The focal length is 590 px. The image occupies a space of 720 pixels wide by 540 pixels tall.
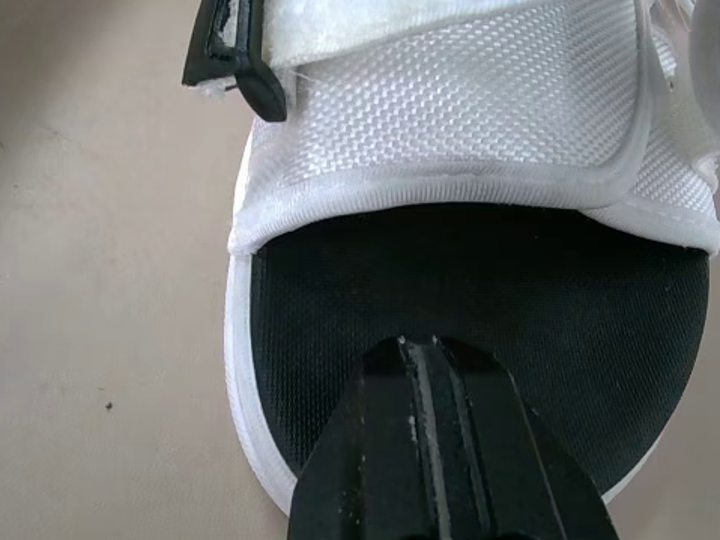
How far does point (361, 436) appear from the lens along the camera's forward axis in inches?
2.48

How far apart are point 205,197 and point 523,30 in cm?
7.2

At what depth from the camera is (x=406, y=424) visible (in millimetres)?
65

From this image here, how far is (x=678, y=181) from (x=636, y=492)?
0.062 meters

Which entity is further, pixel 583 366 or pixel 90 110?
pixel 90 110

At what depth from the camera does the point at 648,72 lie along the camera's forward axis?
4.34 inches

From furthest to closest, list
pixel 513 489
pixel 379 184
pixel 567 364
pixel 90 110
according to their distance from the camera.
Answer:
1. pixel 90 110
2. pixel 567 364
3. pixel 379 184
4. pixel 513 489

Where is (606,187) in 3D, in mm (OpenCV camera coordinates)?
(41, -14, 97)

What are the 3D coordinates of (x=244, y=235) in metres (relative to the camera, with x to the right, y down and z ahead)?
(-0.019, -0.006, 0.097)

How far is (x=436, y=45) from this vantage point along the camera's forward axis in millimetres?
91

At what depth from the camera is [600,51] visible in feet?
0.339

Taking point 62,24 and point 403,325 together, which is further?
point 62,24

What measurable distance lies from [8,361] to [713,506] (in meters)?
0.141

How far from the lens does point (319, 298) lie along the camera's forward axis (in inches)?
3.94

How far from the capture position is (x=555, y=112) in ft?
0.311

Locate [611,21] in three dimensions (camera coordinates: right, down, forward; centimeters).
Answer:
(4.6, -4.5, 10.7)

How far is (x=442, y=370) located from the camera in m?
0.074

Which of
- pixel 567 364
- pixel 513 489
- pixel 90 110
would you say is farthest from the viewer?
pixel 90 110

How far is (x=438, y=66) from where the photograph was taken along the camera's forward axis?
3.57 inches

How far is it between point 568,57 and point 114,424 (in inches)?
3.93

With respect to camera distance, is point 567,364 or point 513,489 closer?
point 513,489

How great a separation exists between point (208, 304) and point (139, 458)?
0.102ft

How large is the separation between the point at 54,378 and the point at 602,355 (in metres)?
0.101
